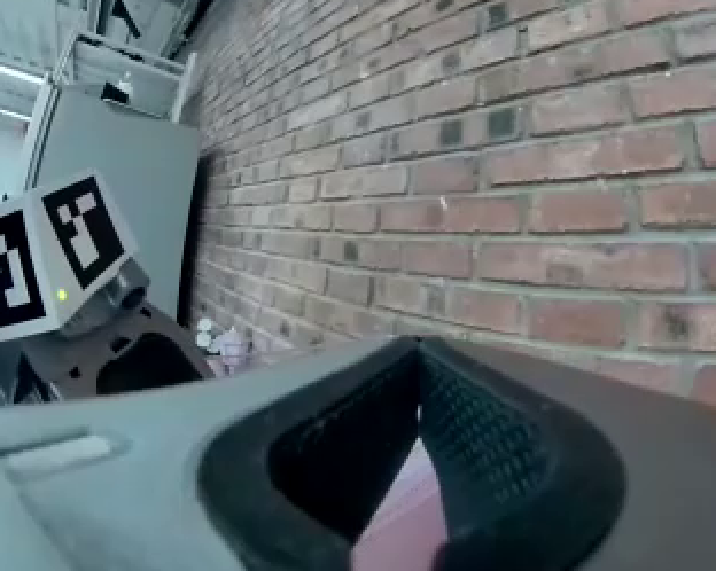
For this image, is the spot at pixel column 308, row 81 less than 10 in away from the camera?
No.
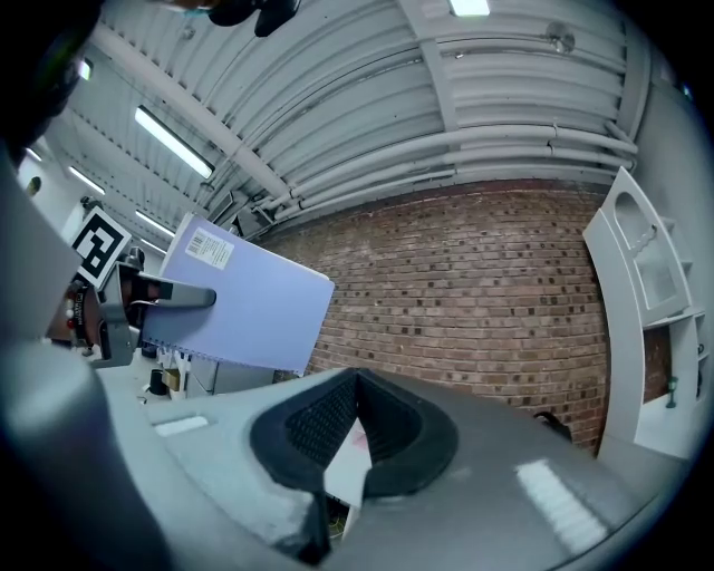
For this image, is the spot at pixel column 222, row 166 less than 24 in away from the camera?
No.
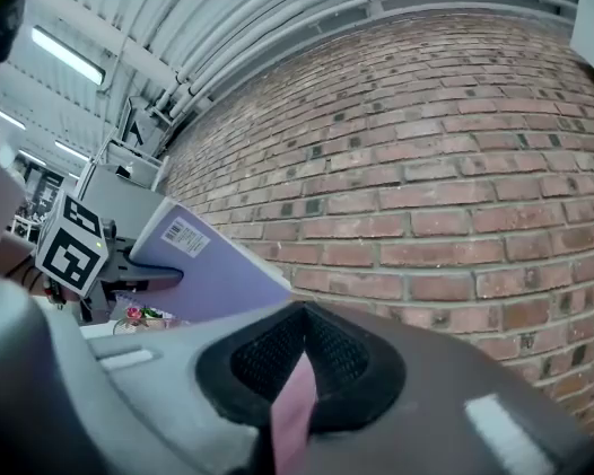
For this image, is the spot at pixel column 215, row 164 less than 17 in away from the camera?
No.
